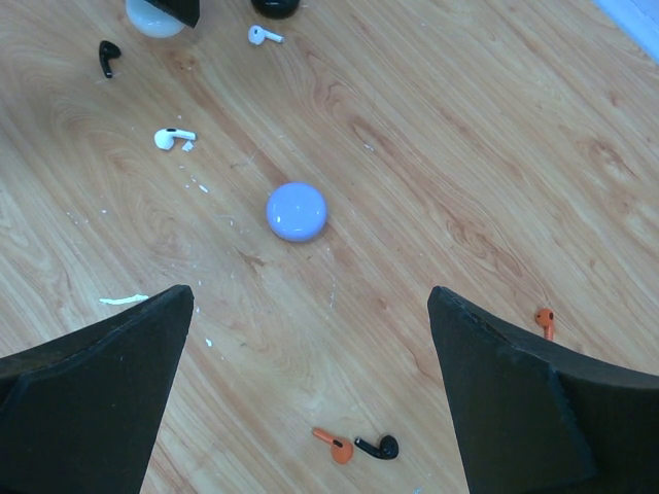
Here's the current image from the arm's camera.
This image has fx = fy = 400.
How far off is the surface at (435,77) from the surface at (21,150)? ~37.6 centimeters
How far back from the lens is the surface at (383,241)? It's about 34.7 centimeters away.
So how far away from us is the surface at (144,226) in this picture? I'd say 31.8 centimeters.
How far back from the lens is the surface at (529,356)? The camera is 8.3 centimeters from the surface at (529,356).
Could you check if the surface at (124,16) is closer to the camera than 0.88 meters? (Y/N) Y
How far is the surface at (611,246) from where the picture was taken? Maybe 38.4 centimeters.
